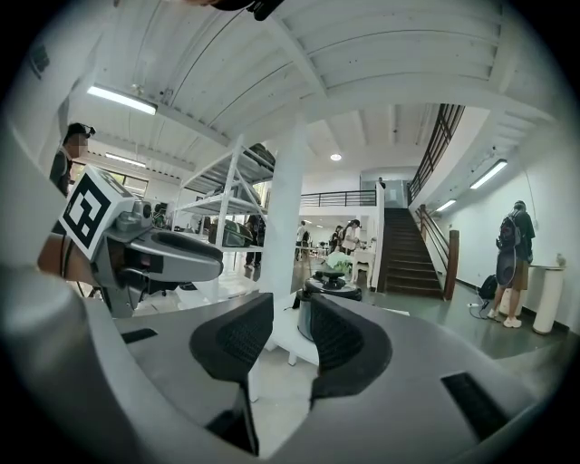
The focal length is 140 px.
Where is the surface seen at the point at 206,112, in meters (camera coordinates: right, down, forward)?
(-1.356, -1.820, 1.588)

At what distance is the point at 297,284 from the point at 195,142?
381.9 centimetres

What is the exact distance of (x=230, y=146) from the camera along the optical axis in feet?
7.388

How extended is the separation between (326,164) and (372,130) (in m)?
3.131

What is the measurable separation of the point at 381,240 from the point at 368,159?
5.809m

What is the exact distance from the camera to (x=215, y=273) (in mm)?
137

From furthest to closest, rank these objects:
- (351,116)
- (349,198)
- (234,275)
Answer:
(349,198) → (351,116) → (234,275)

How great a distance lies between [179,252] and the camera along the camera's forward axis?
115mm

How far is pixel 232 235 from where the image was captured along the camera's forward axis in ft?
3.787

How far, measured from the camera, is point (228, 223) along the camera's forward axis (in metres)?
1.163

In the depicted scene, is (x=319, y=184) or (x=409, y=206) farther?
(x=319, y=184)

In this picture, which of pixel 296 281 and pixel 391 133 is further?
pixel 391 133

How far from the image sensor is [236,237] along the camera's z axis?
1181 mm

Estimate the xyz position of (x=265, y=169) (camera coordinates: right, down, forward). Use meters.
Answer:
(-0.283, -0.624, 1.393)

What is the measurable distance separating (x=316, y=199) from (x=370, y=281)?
5.879m

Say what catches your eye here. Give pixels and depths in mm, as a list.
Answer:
- cooker [305,317]: 480 mm

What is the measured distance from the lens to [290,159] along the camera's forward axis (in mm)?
1326

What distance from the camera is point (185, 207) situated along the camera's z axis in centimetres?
168.1
